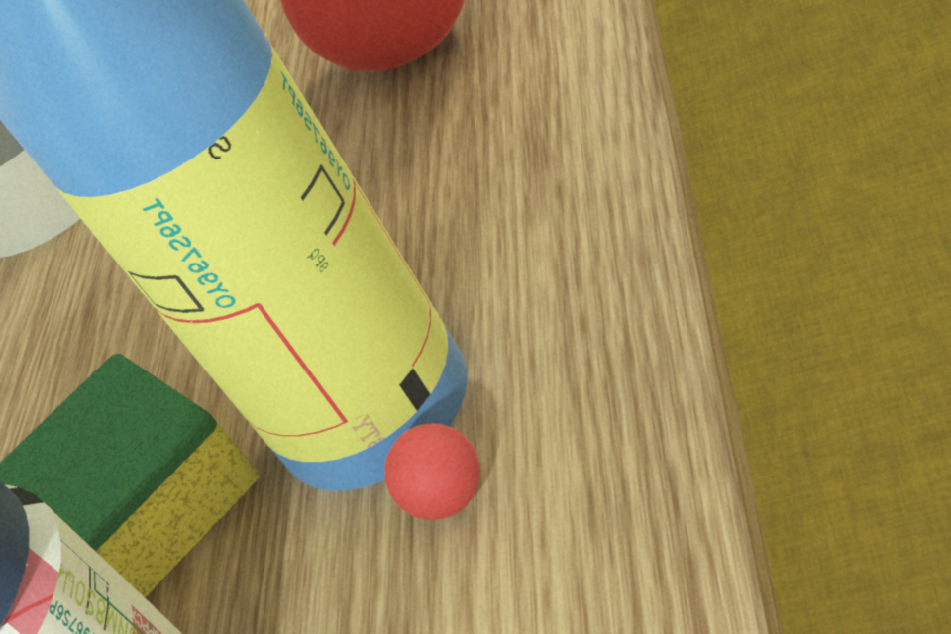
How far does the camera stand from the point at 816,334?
4.464 ft

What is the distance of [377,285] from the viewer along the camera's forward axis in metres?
0.366

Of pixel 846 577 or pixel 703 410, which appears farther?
pixel 846 577

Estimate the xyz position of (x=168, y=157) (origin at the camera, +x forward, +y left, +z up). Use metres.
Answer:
(0.312, 0.072, 0.038)

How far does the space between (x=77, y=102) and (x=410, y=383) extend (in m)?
0.127

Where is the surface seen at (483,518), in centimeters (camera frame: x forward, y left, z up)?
(37.0, -0.2, -5.6)

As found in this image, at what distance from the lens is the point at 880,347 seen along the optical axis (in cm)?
131.7

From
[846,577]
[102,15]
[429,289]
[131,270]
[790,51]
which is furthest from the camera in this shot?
[790,51]

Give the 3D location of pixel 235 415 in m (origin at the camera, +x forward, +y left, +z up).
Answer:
(0.442, 0.080, -0.033)

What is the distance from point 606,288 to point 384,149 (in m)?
0.139

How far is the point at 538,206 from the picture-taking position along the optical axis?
17.84 inches

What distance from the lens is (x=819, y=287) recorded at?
140.2 centimetres

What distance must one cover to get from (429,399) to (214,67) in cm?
12.4

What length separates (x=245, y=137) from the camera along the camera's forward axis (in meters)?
0.321

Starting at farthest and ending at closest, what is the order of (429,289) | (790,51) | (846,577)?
(790,51), (846,577), (429,289)

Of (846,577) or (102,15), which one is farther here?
(846,577)

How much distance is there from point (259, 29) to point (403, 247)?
14.7 cm

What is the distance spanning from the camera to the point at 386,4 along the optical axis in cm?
50.5

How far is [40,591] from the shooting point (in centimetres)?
27.7

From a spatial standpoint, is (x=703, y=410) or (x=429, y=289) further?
(x=429, y=289)

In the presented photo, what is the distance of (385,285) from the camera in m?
0.369

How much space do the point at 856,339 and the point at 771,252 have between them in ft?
0.556

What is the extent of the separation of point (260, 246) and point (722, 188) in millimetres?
1286
